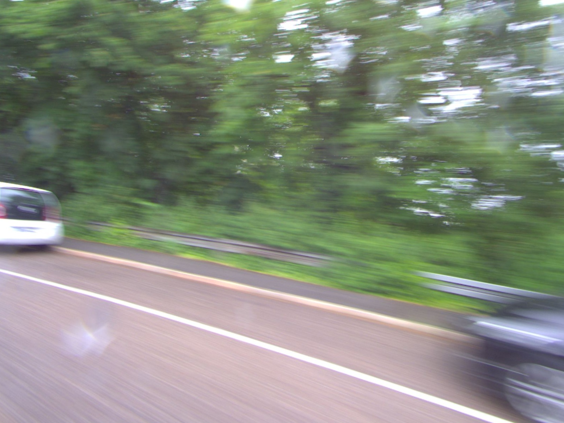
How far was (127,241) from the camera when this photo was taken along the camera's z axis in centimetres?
1017

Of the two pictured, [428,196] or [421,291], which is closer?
[421,291]

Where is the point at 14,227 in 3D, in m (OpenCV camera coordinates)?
(-5.43, 0.32, 7.33)

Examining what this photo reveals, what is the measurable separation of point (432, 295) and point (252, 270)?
3.90 meters

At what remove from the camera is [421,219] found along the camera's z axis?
7327 millimetres

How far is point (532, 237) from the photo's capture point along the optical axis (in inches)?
293

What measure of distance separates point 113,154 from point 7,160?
6.29 m

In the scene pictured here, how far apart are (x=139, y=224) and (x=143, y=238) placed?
0.68 metres

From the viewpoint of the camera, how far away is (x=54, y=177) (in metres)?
14.6

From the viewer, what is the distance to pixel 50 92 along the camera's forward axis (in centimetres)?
1201

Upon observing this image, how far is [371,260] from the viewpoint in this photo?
7.21m

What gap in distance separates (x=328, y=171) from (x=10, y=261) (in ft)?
26.5

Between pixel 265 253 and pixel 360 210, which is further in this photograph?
pixel 360 210

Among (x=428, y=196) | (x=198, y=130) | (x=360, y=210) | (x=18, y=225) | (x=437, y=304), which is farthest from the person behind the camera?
(x=198, y=130)

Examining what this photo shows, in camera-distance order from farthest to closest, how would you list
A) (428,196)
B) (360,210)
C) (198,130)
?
(198,130), (360,210), (428,196)

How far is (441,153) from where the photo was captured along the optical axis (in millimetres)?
7706

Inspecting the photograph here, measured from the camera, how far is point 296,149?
10.6 m

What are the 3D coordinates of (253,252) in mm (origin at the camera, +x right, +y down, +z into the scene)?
(-701, 974, 8552)

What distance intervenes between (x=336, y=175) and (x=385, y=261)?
4427 mm

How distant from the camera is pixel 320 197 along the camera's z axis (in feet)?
36.3

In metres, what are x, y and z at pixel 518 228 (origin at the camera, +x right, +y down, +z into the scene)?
(5.36, 0.37, 7.63)

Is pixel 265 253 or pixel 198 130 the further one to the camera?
pixel 198 130

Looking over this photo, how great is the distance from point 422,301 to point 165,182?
11445 mm
